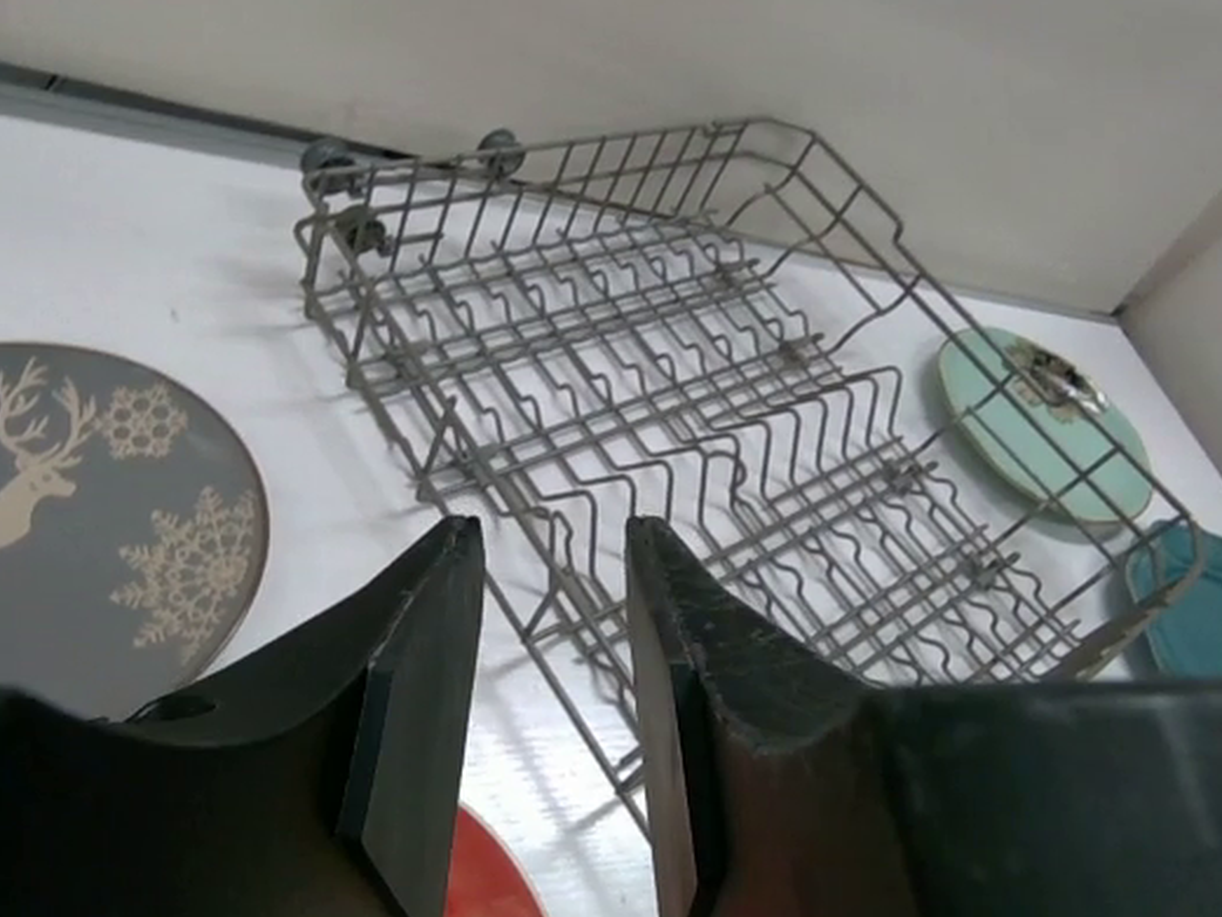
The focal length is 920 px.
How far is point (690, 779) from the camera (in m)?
0.077
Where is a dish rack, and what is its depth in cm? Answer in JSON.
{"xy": [571, 334], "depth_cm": 61.6}
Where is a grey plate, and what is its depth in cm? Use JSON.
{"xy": [50, 517], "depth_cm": 41.3}
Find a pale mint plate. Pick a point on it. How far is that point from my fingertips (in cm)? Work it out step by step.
Where the fingertips would meet: pixel (549, 531), depth ≈ 14.9 cm
Pale mint plate: pixel (1056, 399), depth ≈ 76.1 cm
Forward = object depth − fingertip depth = 76.1 − 14.9 = 61.2 cm
Right of the fingertips ≈ 39.9 cm
Down from the fingertips ≈ -4.2 cm
Distance = √(forward² + right² + down²) = √(61.2² + 39.9² + (-4.2)²) = 73.2 cm
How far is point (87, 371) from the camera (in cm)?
45.3
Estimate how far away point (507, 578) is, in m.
0.486
